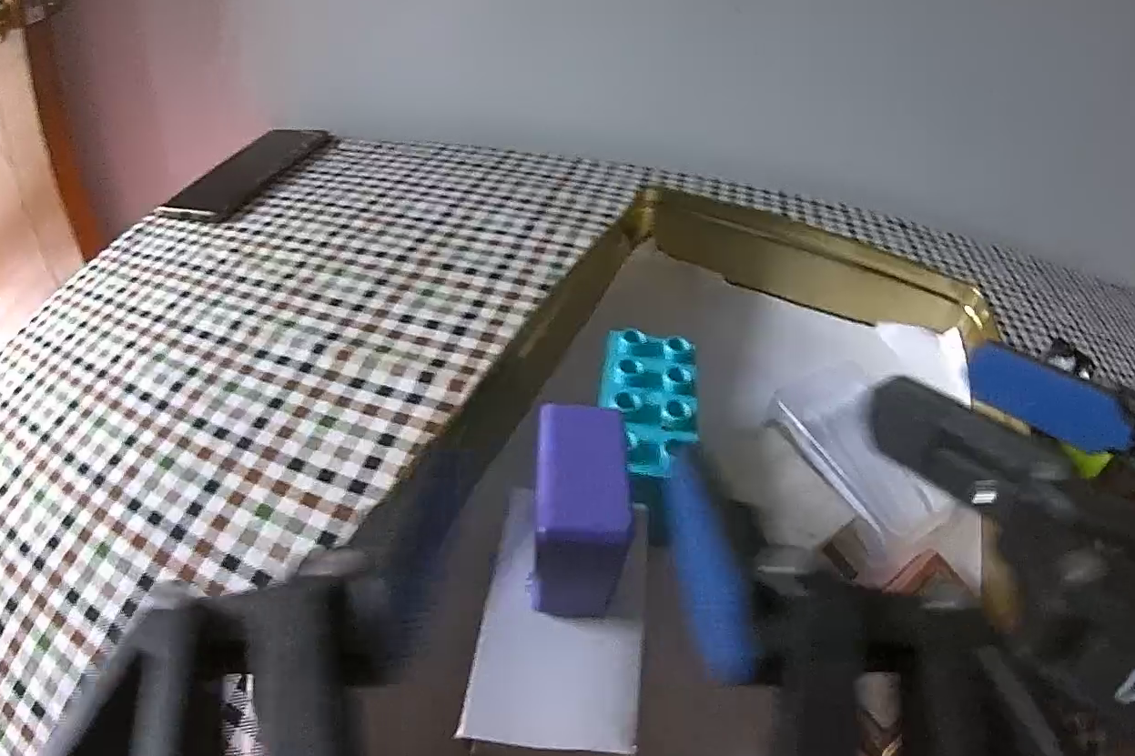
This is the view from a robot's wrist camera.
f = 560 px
To stretch a string straight from the camera to one object, which needs the shorter string, the purple block near (583,496) or the dark phone?
=> the purple block
Facing the camera, which way do I nudge the purple block near (583,496) so it gets nearer the dark phone, my left or right?
=> right
Which fits the blank to make this false, farther from or closer to: 'the dark phone is ___ the camera than the purple block near (583,496)'?
=> closer to
Which direction of camera yaw, left or right, would take the dark phone farther from the middle of the image?
=> right
If the robot must leave behind whichever item appears nearer the top of the photo, which of the dark phone or the purple block near (583,496) does it take?
=> the purple block
